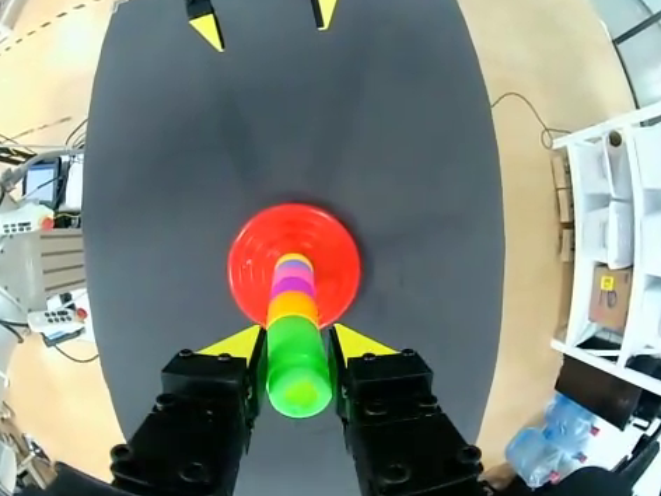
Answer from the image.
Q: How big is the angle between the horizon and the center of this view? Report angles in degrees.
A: 83°
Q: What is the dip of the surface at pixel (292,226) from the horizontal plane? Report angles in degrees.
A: 4°
